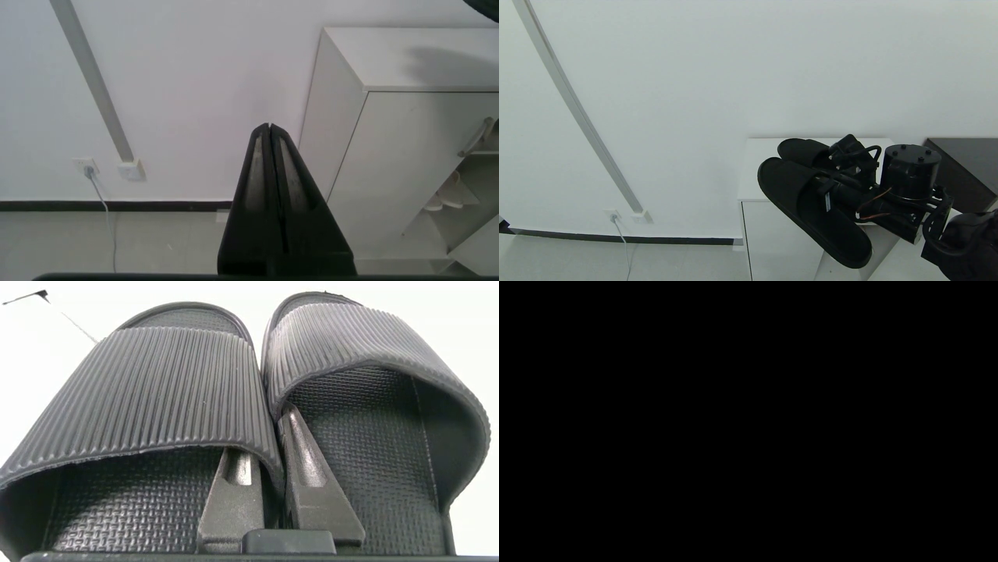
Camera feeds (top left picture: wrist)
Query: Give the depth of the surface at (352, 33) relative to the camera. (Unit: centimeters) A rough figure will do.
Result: 49
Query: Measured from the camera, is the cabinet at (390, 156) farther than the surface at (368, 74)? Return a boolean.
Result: True
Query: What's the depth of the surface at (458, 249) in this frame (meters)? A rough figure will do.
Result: 0.71
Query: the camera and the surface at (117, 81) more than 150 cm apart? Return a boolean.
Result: False
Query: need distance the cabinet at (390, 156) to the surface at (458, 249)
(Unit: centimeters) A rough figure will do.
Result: 52
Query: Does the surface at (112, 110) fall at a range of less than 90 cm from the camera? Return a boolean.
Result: True
